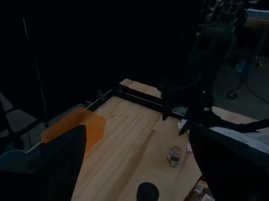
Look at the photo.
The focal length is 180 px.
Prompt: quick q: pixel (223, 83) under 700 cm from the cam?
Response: Yes.

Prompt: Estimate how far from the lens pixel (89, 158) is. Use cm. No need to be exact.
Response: 55 cm.

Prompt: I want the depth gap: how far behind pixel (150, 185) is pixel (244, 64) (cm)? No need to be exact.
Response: 210 cm.

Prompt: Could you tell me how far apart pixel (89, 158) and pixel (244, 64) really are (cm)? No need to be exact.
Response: 257 cm.

